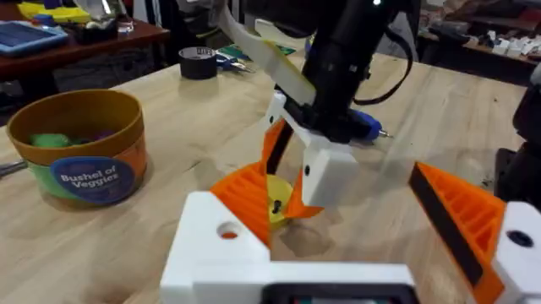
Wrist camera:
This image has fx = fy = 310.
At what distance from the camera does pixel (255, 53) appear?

250 mm

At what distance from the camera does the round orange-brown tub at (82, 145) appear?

313 mm

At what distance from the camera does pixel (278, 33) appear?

995 mm

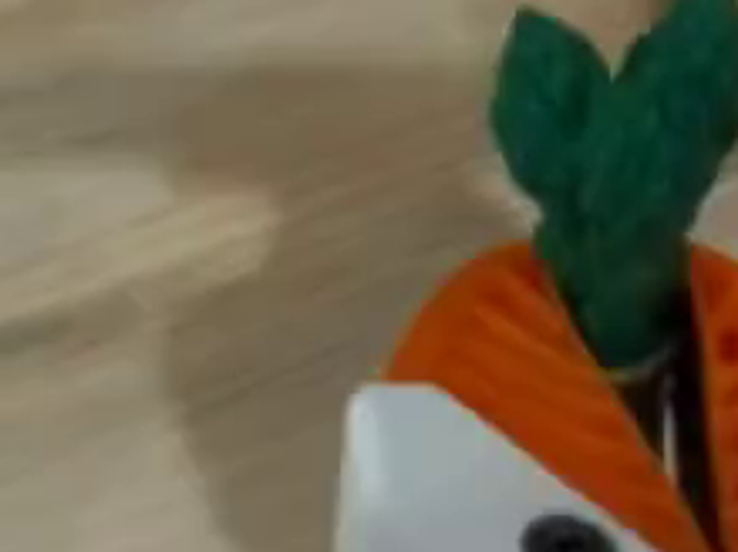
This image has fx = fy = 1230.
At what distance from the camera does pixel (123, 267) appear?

394 mm

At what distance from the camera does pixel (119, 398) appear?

389 mm

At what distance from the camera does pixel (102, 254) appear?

393 mm

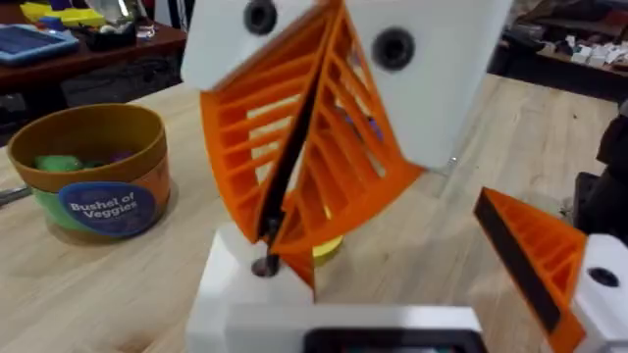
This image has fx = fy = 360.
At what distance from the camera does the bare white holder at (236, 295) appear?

121 mm

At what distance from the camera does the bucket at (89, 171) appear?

312 mm

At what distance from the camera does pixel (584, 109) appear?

733 mm

